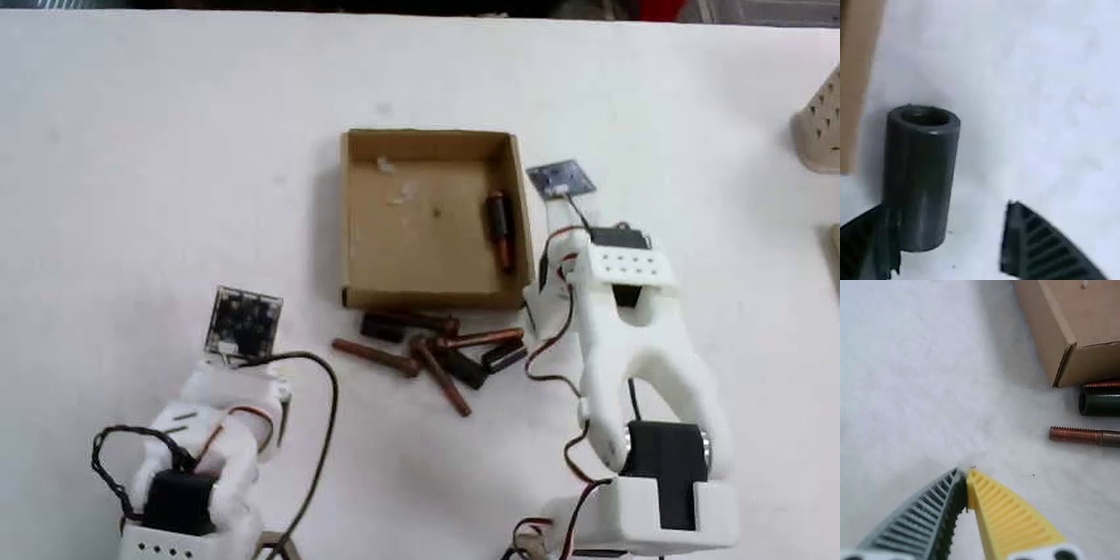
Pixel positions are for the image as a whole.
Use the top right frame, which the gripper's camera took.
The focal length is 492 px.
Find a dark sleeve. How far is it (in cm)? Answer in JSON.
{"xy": [923, 175], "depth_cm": 12.1}
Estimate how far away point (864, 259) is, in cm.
11.2
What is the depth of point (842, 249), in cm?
11.6
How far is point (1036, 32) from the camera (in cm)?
12.6
